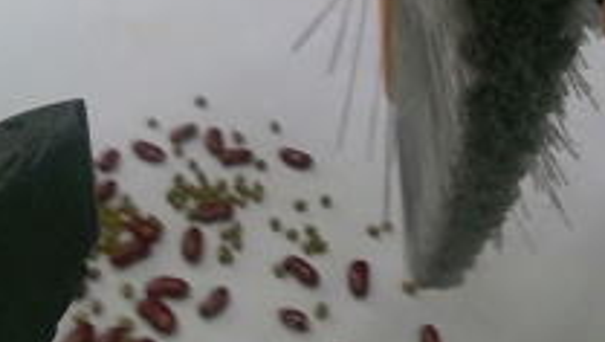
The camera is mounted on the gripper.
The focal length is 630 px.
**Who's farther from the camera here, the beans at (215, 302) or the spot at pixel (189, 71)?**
The spot at pixel (189, 71).

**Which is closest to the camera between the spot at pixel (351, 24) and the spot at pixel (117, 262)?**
The spot at pixel (117, 262).

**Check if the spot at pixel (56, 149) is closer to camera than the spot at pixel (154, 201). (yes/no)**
Yes.

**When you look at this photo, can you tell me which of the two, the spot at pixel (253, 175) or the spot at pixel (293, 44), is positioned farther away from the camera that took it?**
The spot at pixel (293, 44).

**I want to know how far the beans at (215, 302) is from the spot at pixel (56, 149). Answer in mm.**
156 mm.

